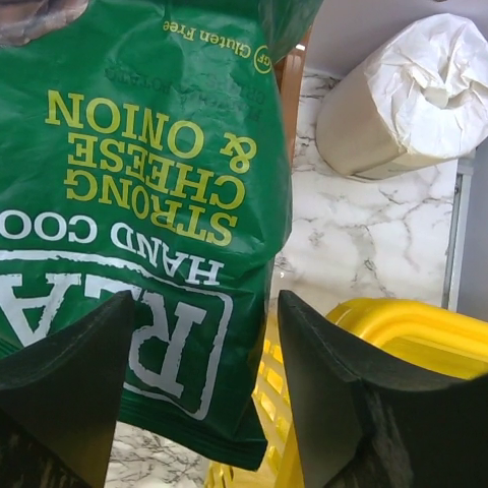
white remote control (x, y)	not visible
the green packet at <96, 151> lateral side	left
